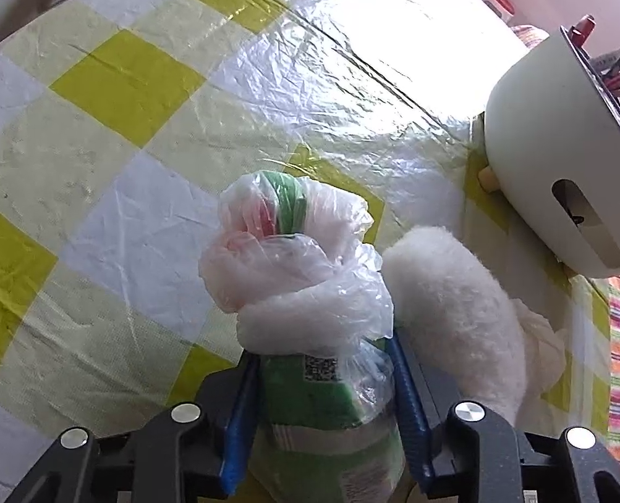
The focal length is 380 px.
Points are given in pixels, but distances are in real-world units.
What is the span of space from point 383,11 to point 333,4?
0.226 ft

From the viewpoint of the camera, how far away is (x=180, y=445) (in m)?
0.07

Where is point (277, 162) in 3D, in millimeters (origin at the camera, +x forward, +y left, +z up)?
(173, 15, 41)

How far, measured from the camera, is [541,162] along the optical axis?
21.3 centimetres

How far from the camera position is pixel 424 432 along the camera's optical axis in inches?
2.81

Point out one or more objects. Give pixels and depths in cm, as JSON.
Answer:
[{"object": "white fluffy plush toy", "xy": [453, 315], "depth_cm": 12.6}]

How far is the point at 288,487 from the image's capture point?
9.6 centimetres

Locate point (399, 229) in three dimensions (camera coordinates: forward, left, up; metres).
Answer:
(0.198, -0.047, 0.011)

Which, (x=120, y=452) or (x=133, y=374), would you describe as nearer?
(x=120, y=452)

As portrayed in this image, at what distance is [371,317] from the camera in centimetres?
9.5

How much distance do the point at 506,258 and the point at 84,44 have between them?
0.29 meters

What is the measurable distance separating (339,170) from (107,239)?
0.12 m

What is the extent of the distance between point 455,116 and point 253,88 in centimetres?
18.2

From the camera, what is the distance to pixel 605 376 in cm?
29.4

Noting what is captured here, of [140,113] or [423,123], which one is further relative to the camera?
[423,123]

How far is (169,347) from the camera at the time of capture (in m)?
0.12

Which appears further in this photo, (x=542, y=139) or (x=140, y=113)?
(x=542, y=139)

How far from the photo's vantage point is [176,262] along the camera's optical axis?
0.438ft
